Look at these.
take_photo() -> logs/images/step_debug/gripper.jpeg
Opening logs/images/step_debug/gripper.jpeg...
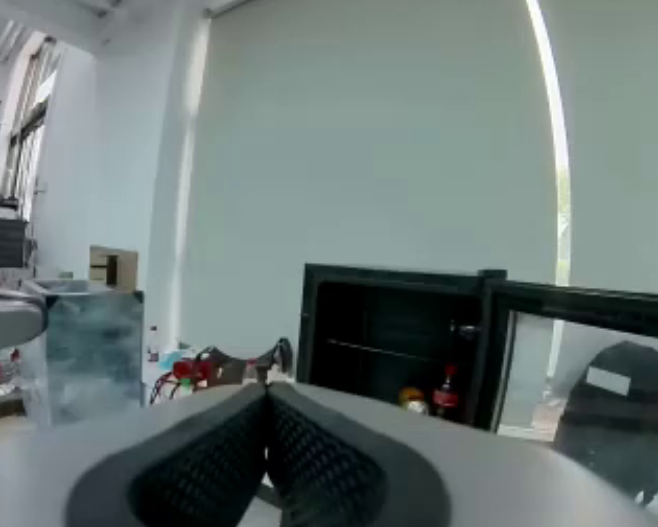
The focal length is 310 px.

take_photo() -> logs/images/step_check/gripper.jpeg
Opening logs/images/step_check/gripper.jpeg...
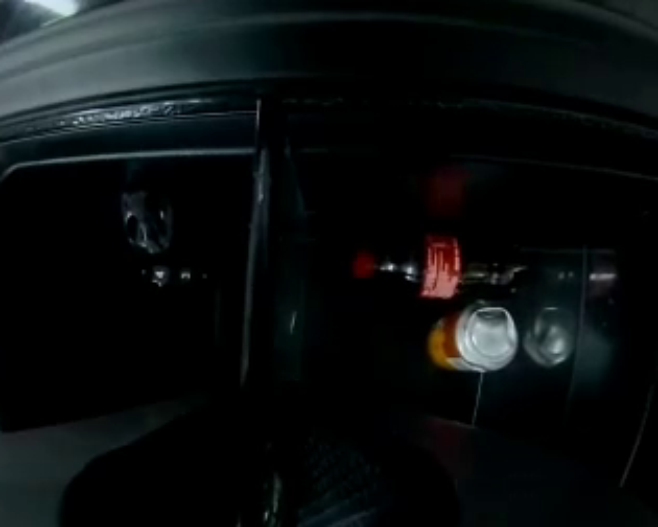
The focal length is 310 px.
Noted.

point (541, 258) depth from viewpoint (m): 0.28
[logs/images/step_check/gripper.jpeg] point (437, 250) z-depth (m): 0.28
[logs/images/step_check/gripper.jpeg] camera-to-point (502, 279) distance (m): 0.28
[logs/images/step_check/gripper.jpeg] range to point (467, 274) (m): 0.28
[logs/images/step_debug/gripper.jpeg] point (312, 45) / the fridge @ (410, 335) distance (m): 1.39
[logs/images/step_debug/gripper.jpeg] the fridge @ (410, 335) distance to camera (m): 0.85
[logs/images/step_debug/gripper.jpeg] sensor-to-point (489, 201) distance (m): 1.08
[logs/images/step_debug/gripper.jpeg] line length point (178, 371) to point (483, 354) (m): 1.39
